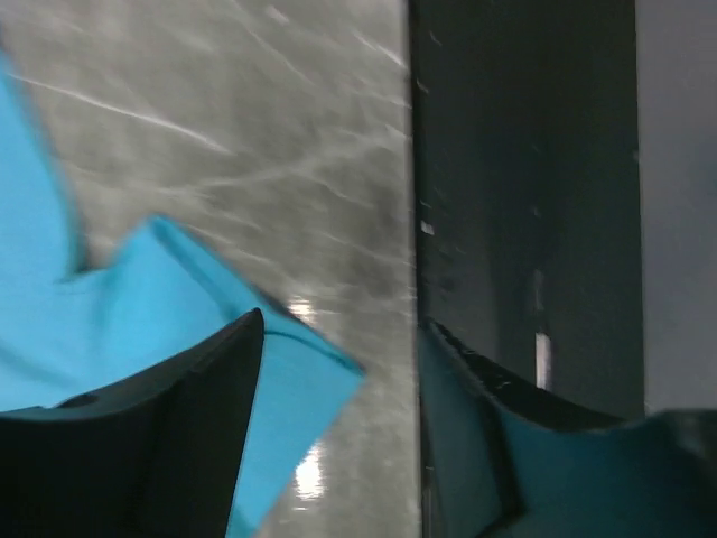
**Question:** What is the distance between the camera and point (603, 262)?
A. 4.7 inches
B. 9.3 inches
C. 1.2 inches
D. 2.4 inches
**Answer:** B. 9.3 inches

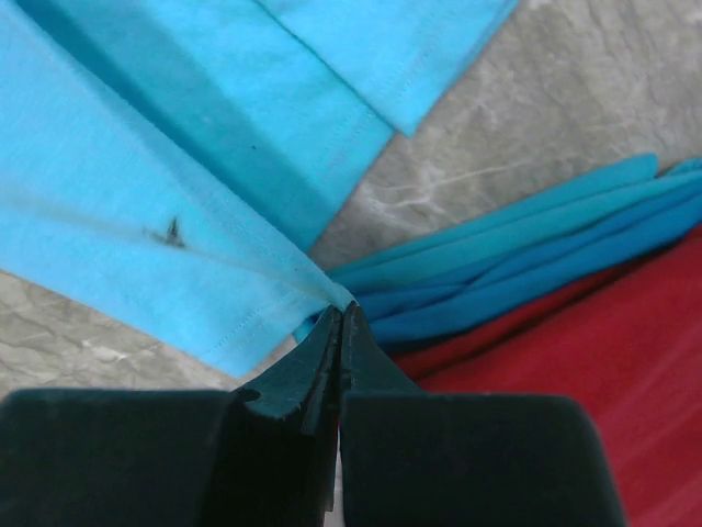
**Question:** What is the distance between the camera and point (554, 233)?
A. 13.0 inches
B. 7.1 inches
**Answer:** B. 7.1 inches

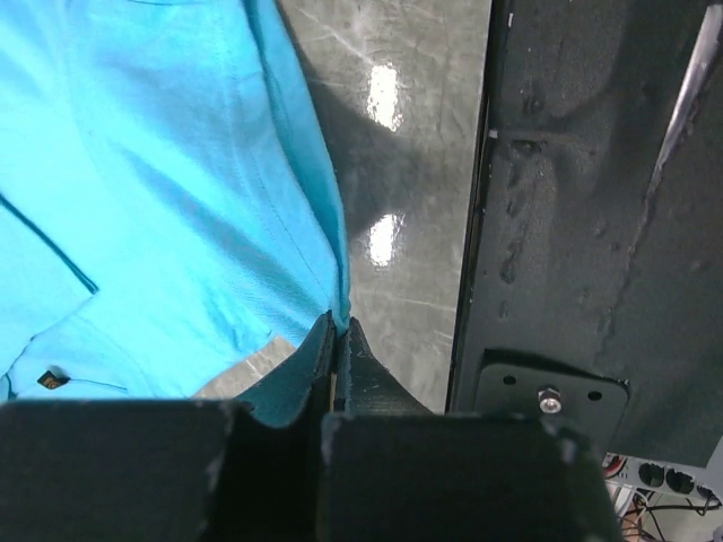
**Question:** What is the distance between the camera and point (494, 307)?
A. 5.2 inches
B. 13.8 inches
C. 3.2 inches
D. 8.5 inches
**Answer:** D. 8.5 inches

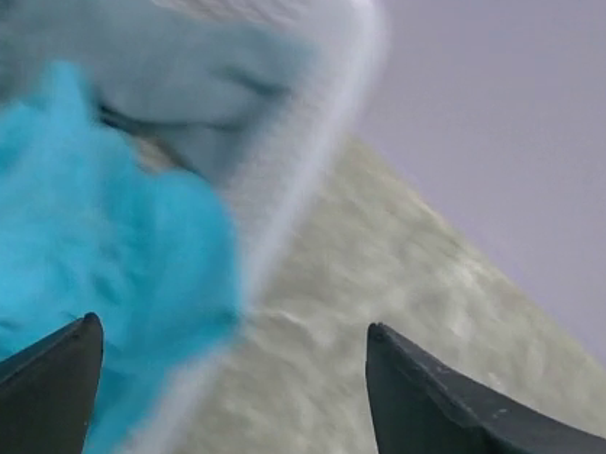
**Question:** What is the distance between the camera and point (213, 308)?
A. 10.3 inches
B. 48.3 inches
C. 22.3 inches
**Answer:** A. 10.3 inches

